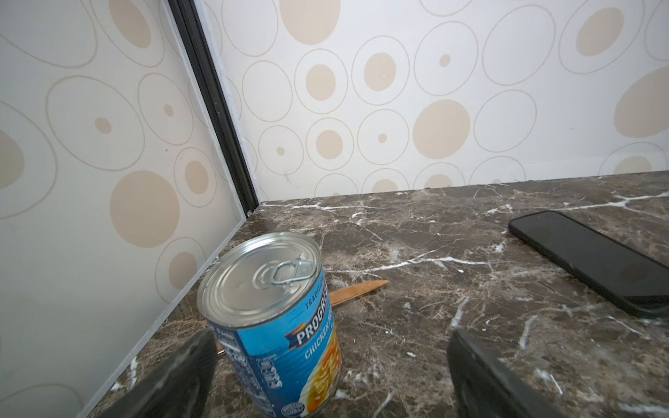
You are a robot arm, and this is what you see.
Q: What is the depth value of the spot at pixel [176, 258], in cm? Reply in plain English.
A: Measured from the camera, the spot at pixel [176, 258] is 39cm away.
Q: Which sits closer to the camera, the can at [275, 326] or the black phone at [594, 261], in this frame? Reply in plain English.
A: The can at [275, 326] and the black phone at [594, 261] differ in depth, and the closer of them is the can.
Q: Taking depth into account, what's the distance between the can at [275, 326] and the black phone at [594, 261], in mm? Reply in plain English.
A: Between the can at [275, 326] and the black phone at [594, 261], the distance is 336mm.
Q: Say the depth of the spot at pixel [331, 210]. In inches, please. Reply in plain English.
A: Looking through the camera, the spot at pixel [331, 210] is about 18in away.
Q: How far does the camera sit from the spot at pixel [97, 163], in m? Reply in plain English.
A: The z-distance from the camera to the spot at pixel [97, 163] is 0.29m.
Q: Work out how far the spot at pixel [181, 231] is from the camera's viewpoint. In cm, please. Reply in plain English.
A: The camera sees the spot at pixel [181, 231] at a depth of 40cm.
